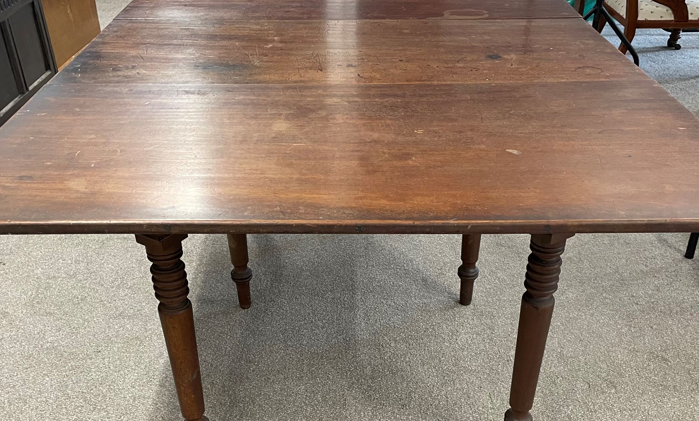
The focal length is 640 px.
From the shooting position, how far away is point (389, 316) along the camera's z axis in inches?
70.9

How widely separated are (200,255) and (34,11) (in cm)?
151

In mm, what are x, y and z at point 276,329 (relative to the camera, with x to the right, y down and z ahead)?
(-201, 328, 1760)

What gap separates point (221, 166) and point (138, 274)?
106cm

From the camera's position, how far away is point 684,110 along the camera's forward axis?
1.21 metres

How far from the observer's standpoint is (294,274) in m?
1.98

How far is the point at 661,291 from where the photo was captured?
188 cm

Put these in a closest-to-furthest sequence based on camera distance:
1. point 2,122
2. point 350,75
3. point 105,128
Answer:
point 105,128
point 350,75
point 2,122

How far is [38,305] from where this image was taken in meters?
1.84

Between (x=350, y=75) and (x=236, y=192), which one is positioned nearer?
(x=236, y=192)

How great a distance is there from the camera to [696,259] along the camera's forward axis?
202 centimetres

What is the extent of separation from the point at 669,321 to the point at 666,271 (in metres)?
0.26

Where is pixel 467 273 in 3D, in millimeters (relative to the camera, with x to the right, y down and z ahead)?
(325, 175, 1768)

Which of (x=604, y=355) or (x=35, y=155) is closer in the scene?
(x=35, y=155)

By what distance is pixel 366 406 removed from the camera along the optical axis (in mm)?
1510

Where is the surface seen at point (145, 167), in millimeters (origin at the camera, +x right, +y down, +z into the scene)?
(-334, -71, 1055)

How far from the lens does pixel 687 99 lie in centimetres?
306

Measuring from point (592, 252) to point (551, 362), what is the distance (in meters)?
0.58

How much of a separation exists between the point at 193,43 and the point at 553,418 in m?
1.25

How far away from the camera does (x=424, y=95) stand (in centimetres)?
132

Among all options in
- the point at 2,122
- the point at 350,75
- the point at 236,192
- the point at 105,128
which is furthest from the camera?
the point at 2,122

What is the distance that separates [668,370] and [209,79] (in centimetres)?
131

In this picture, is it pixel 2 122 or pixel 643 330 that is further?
pixel 2 122
